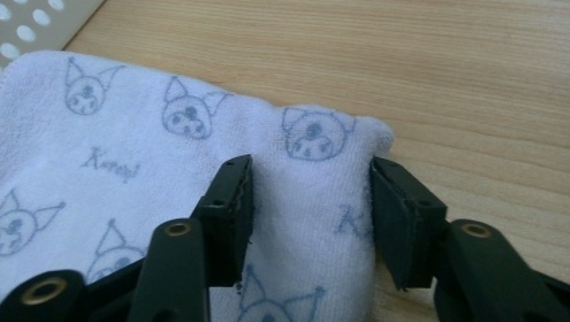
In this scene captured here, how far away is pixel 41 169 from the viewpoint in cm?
11.9

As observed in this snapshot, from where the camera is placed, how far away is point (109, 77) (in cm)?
12.4

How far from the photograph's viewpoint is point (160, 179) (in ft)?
0.346

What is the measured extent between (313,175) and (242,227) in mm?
29

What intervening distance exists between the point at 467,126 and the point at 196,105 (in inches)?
4.20

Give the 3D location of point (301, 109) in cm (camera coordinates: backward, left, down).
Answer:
(-9.8, -0.6, -1.7)

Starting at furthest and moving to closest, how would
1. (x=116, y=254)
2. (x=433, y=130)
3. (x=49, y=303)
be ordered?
(x=433, y=130), (x=116, y=254), (x=49, y=303)

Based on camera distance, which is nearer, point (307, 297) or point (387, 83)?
point (307, 297)

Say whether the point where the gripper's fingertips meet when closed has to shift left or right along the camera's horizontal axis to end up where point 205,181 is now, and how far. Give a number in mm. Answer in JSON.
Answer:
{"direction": "left", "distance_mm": 33}

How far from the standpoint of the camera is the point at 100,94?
123 millimetres

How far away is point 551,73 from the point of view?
0.119m

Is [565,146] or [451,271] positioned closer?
[451,271]

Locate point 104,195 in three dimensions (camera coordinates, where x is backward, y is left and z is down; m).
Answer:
(-0.109, 0.067, 0.013)

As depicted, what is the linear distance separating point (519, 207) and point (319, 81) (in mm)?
95

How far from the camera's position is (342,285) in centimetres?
7.8

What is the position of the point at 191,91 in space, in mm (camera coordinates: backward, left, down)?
(-112, 36, -26)

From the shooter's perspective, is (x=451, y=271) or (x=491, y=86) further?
(x=491, y=86)

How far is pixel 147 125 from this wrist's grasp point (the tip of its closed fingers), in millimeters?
66

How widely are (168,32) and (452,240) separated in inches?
7.71

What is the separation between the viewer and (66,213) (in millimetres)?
109

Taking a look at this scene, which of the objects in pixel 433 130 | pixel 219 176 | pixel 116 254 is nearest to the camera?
pixel 219 176

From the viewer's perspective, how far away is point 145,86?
0.387ft

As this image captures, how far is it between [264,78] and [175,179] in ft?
0.244

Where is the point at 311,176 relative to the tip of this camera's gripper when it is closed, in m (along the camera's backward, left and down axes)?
(0.022, 0.001, -0.002)

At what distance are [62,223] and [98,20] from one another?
0.176m

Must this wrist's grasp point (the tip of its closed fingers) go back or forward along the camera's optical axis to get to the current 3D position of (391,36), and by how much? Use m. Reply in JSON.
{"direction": "forward", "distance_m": 0.034}

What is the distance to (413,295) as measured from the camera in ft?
0.308
